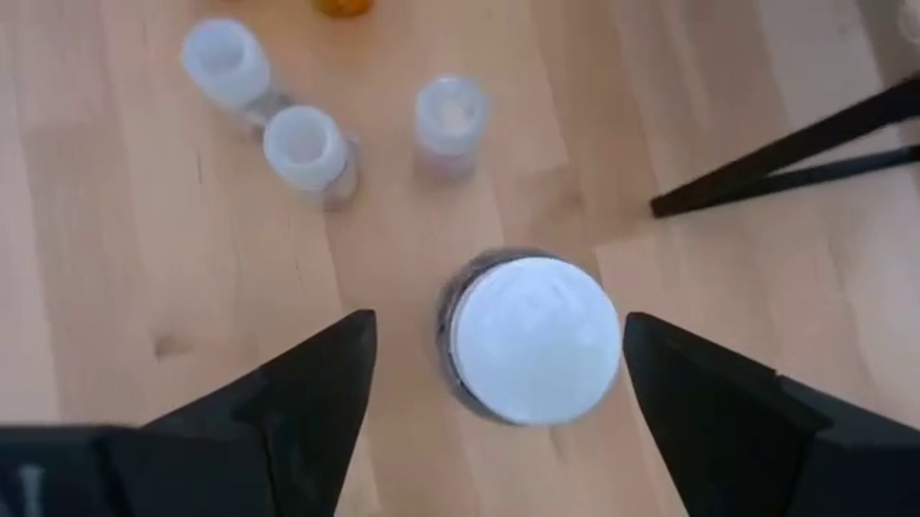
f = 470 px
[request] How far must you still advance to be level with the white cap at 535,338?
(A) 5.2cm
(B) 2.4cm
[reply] B
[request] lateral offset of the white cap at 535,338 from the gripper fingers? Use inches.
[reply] right by 0.4in
